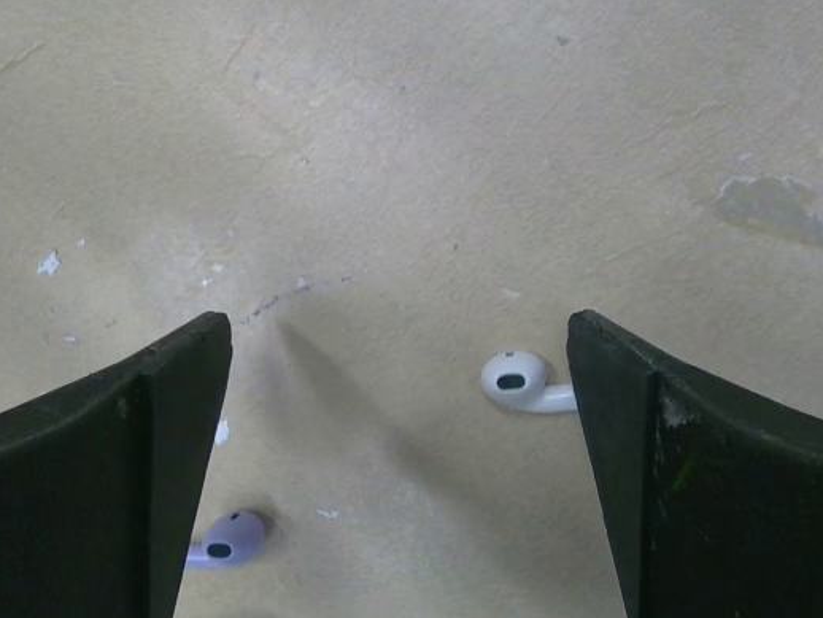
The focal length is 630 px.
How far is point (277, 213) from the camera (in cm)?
16.8
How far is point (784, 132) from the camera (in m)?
0.143
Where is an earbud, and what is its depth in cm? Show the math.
Pixel: (513, 377)
Endpoints: (529, 353), (529, 412)
Apparent span = 412 − 353 = 59 px
True span ≈ 1.5 cm
Depth = focal length × true span ÷ apparent span = 630 × 1.5 ÷ 59 = 16.0 cm
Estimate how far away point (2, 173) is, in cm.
18.5
